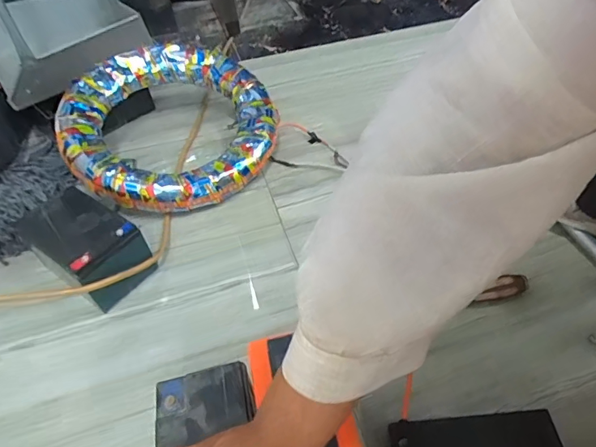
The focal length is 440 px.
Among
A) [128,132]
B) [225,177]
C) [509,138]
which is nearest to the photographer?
[509,138]

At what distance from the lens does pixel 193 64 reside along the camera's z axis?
92.1cm

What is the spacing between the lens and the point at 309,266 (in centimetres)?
27.8

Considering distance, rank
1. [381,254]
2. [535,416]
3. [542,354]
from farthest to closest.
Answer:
[542,354]
[535,416]
[381,254]

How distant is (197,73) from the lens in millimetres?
931

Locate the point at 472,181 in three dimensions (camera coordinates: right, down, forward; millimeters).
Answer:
(87, -21, 216)

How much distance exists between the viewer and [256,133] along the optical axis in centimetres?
82.6

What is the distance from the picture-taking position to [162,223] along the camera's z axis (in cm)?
77.3

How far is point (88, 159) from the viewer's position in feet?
2.477

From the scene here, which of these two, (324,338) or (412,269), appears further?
(324,338)

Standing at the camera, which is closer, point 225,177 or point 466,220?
point 466,220

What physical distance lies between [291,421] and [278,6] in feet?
4.350

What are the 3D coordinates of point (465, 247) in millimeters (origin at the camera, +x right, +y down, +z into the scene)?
(86, 12, 222)

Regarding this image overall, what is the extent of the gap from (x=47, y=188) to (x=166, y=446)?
63.3cm

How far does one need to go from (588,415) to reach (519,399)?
7.7cm

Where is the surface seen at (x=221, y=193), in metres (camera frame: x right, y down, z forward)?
(-0.130, -0.052, 0.769)

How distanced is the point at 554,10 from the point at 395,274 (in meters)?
0.144

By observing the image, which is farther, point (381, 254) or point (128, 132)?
point (128, 132)

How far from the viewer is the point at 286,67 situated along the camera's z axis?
3.695ft

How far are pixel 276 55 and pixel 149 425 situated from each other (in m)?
0.937

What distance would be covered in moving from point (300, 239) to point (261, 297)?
0.124m

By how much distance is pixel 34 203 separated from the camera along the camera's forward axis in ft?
2.584

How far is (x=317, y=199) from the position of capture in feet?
2.556
